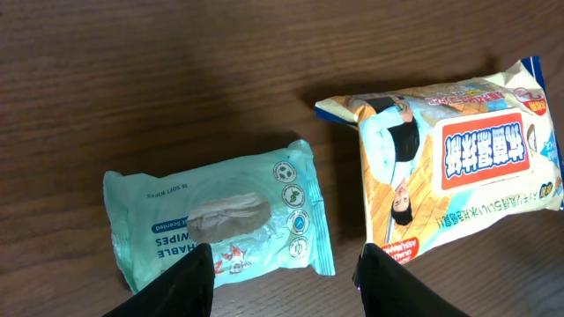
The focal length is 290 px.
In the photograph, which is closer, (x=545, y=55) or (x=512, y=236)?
(x=512, y=236)

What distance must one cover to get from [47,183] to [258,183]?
0.118 metres

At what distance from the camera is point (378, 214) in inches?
6.38

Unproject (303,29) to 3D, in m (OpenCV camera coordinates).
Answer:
(0.015, -0.102, 0.224)

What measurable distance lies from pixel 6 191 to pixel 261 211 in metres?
0.137

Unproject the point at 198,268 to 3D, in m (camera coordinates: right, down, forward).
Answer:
(-0.025, 0.032, 0.084)

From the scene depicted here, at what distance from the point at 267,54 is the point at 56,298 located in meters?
0.196

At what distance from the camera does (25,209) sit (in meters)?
0.152

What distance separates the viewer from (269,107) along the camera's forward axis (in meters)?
0.204

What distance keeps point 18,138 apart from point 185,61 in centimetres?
10.4

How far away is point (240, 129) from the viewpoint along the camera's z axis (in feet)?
0.641

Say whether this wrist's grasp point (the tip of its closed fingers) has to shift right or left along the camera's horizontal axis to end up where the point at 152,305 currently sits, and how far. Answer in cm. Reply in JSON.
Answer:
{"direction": "left", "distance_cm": 2.8}

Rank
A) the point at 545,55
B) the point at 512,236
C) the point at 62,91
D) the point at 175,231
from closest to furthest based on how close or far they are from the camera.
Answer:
the point at 175,231, the point at 62,91, the point at 512,236, the point at 545,55

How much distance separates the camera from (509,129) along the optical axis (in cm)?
19.9

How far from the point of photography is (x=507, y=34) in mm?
293

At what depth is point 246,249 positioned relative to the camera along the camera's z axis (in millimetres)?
151

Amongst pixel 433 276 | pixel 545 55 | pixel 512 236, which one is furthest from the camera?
pixel 545 55

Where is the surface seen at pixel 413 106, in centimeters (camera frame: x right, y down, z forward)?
(7.9, -3.2, 17.4)

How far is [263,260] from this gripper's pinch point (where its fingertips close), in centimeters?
6.5

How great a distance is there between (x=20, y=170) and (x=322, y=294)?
0.634 feet

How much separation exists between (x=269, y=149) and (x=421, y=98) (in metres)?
0.105

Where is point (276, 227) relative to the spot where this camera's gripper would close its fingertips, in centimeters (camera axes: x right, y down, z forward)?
(-0.3, 0.4, 6.1)

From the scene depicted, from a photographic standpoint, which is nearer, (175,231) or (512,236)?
(175,231)

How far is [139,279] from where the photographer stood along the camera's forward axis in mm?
138

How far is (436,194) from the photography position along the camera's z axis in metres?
0.178

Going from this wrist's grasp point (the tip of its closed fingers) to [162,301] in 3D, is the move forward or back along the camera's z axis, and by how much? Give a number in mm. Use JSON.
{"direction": "back", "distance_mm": 31}
